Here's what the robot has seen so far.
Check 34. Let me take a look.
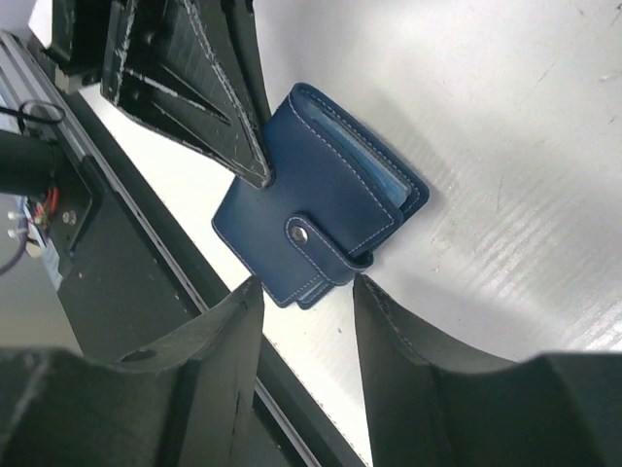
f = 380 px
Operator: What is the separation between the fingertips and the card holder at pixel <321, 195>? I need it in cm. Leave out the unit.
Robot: 4.5
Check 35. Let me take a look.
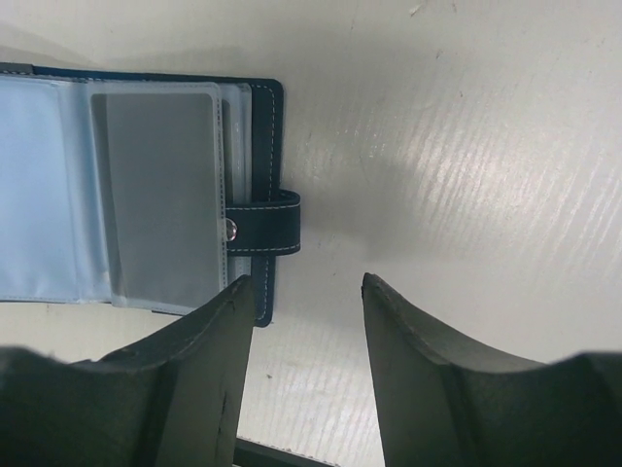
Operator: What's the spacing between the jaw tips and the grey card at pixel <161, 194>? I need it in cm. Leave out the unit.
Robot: 6.7
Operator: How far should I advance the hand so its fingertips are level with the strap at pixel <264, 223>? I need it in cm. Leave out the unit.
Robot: 1.1
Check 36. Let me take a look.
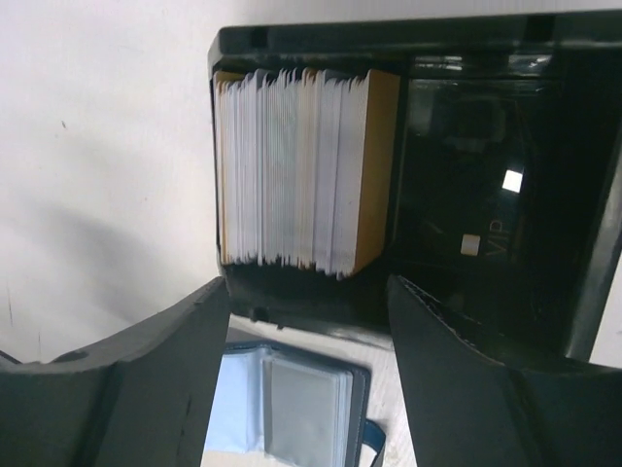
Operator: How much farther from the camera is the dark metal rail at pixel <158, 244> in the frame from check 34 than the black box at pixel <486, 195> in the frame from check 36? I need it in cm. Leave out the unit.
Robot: 11.7
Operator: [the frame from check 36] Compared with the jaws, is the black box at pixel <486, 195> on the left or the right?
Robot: right
